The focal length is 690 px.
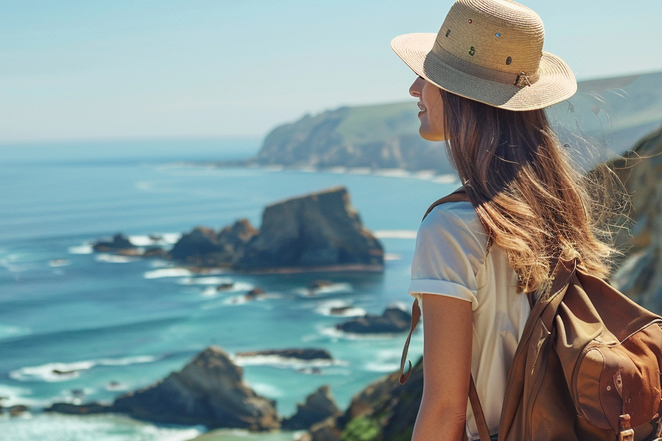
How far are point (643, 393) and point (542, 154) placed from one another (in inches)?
25.3

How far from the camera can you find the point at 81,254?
78.9 meters

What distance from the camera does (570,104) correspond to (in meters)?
2.16

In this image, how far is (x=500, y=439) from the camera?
1669 millimetres

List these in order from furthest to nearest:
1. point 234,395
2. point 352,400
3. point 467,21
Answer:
point 234,395 → point 352,400 → point 467,21

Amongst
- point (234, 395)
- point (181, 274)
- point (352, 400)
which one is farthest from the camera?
point (181, 274)

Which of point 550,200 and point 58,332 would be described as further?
point 58,332

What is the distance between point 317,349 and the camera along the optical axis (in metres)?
43.6

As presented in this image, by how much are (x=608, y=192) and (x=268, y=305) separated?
55715 millimetres

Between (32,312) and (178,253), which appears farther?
(178,253)

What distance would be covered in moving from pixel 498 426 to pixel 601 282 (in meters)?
0.44

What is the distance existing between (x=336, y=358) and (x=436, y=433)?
42516mm

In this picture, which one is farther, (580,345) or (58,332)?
(58,332)

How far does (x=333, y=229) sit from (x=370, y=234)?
13.0 feet

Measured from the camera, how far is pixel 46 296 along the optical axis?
61468 millimetres

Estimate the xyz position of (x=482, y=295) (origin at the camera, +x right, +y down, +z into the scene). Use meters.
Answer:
(0.37, 0.18, 1.71)

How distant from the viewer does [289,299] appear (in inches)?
2361

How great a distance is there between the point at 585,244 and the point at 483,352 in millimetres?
417

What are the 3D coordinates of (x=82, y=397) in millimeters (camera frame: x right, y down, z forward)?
(-13038, 9278, 35813)

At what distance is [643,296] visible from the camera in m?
10.1

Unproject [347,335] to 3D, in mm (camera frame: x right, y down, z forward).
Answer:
(1160, 8204, 49058)

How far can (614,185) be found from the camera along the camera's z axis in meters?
2.42

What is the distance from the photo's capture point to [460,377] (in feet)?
5.50
